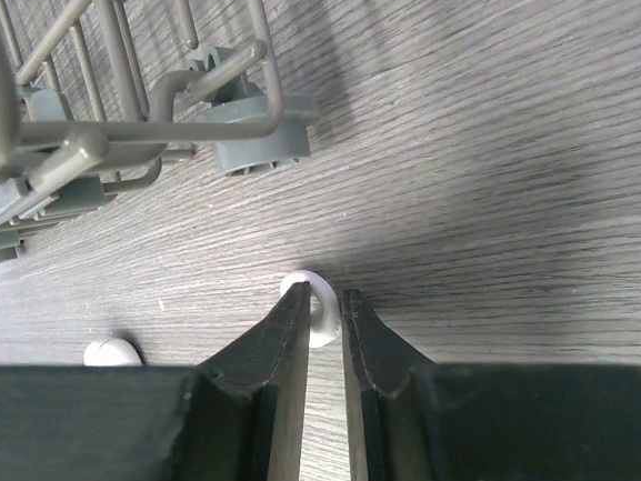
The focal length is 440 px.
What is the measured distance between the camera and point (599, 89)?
0.299 feet

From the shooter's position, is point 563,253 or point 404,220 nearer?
point 563,253

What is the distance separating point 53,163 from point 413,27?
0.091 metres

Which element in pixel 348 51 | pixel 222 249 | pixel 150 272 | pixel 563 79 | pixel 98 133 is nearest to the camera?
pixel 98 133

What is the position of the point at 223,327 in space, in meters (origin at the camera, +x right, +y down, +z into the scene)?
(-0.045, 0.041, 0.205)

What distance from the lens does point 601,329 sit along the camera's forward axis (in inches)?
4.05

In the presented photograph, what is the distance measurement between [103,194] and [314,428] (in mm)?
128

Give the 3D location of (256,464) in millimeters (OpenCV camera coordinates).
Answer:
(-9, 32, 60)

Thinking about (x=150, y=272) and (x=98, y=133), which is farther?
(x=150, y=272)

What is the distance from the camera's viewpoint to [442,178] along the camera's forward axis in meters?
0.118

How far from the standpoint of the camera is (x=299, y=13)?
0.437 feet

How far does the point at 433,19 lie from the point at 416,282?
0.073 m

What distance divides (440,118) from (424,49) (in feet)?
0.059

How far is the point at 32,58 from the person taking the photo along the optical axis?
6.31 inches

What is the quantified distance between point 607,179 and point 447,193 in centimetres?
3.8

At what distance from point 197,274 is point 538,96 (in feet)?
0.529

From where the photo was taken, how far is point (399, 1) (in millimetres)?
113

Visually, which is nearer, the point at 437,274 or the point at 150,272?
the point at 437,274

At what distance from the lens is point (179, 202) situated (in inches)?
7.88

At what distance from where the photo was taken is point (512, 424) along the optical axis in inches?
1.22

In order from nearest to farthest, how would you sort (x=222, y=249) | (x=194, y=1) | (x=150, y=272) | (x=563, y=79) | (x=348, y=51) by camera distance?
(x=563, y=79) < (x=348, y=51) < (x=194, y=1) < (x=222, y=249) < (x=150, y=272)

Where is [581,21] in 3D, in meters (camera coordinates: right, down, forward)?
(0.055, -0.046, 0.090)

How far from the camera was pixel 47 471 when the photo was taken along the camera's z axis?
0.030 meters
